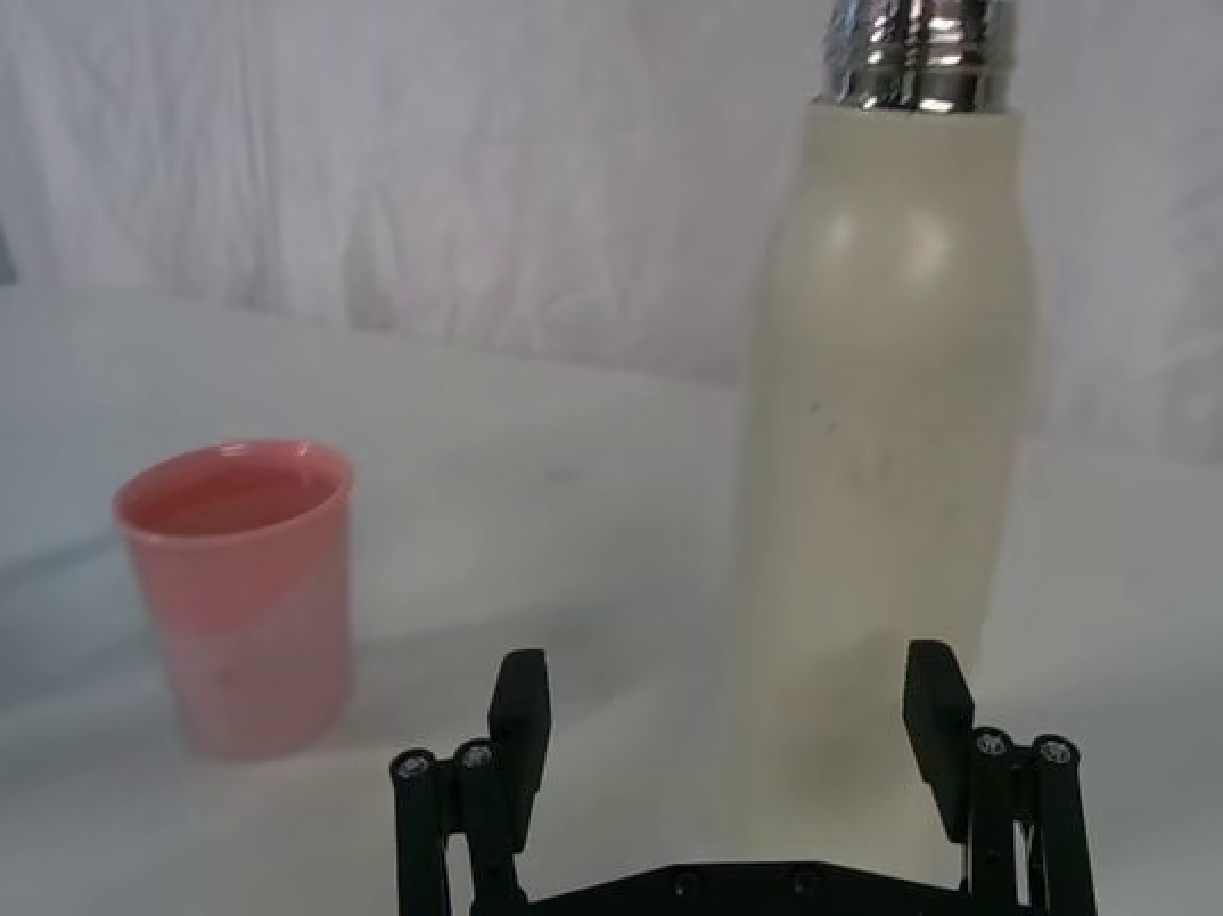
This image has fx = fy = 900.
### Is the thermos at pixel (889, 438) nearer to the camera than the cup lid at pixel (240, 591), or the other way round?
the thermos

